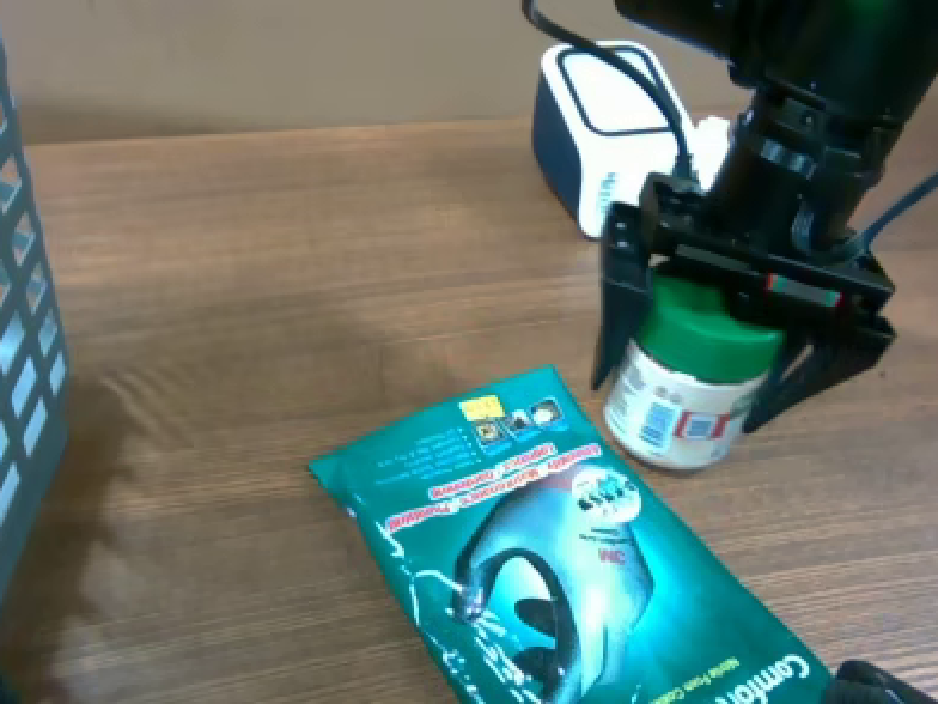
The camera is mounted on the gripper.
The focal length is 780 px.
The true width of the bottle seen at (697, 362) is 6.0 cm.
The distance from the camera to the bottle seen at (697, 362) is 33.6 cm.
